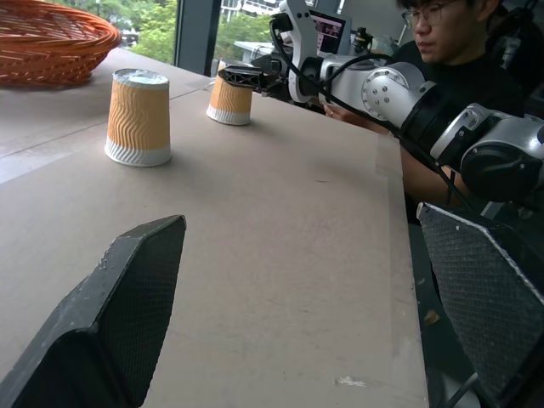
Locate a person with one point.
(446, 42)
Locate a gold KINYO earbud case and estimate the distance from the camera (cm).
The camera can't see the gold KINYO earbud case from here.
